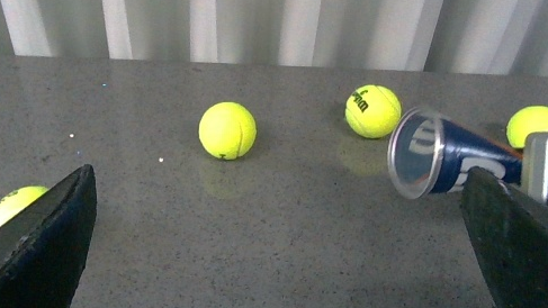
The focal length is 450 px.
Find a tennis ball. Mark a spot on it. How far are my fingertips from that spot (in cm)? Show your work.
Where the fingertips would meet: at (273, 185), depth ≈ 10.2 cm
Tennis ball: at (228, 129), depth ≈ 50.7 cm
Forward = object depth - fingertip depth = 50.7 - 10.2 = 40.5 cm
Right of the fingertips ≈ -1.5 cm
Down from the fingertips ≈ 2.2 cm
Straight-line distance = √(forward² + right² + down²) = √(40.5² + (-1.5)² + 2.2²) = 40.6 cm
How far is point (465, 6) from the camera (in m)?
0.713
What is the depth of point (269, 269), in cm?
40.8
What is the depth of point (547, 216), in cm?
8.1
